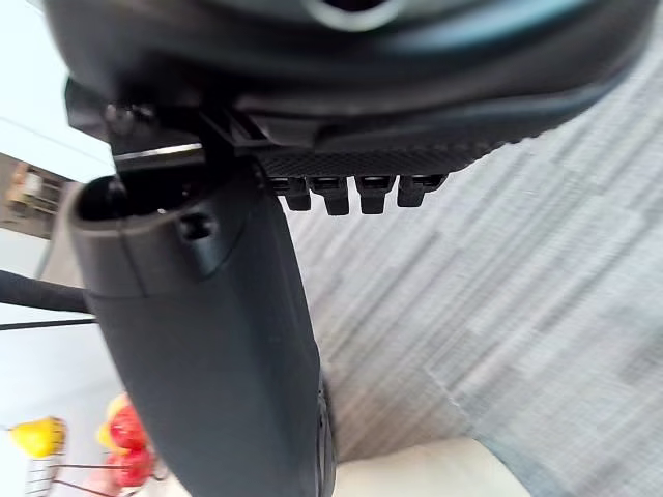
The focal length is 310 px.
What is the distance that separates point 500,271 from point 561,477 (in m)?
0.34

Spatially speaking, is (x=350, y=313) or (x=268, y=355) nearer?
(x=268, y=355)

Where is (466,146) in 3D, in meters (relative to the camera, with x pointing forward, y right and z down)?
(0.064, 0.026, -0.022)

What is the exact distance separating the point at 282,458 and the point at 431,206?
2.366ft

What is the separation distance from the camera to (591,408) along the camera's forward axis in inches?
18.85

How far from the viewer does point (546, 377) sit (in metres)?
0.52

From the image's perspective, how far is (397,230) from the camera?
2.536ft

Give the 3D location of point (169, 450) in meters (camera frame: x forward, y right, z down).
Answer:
(0.066, -0.036, 0.042)

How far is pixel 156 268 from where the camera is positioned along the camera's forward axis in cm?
4.8

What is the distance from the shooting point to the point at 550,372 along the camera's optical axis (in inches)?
20.50

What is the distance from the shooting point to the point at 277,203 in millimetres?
68

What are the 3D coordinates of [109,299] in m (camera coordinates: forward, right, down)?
(0.051, -0.037, 0.008)

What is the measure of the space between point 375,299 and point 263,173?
711 mm

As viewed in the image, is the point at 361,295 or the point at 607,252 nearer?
the point at 607,252

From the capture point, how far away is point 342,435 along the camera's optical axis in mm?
709

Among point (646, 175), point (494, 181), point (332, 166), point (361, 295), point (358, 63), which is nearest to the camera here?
point (358, 63)

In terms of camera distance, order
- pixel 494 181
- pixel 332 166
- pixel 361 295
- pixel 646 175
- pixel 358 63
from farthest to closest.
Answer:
pixel 361 295
pixel 494 181
pixel 646 175
pixel 332 166
pixel 358 63

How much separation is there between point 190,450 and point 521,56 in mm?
95

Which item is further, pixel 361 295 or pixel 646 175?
pixel 361 295

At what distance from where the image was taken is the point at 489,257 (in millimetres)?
627

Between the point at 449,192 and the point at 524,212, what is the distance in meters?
0.17

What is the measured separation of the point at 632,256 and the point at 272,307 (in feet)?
2.14

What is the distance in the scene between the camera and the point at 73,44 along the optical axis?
4.2 centimetres
